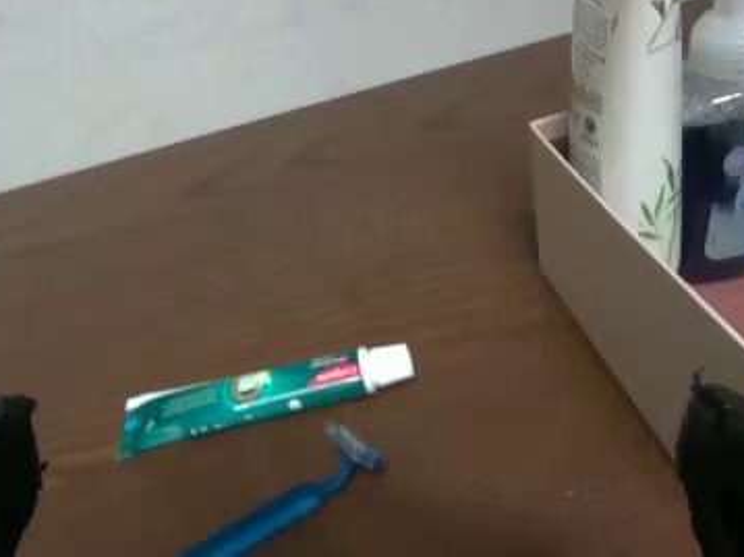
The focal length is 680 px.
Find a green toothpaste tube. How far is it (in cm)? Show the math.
Location: (170, 415)
Edge pixels: (124, 428), (409, 354)
Apparent size = sqrt((409 - 124)**2 + (428 - 354)**2) = 294 px
Actual size ~ 14.3 cm
Depth = focal length * actual size / apparent size = 680 * 14.3 / 294 = 33.1 cm
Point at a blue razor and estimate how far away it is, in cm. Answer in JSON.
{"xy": [301, 497], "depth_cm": 27.7}
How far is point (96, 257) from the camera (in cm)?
47.4
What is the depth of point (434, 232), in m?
0.420
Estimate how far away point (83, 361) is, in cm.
38.4
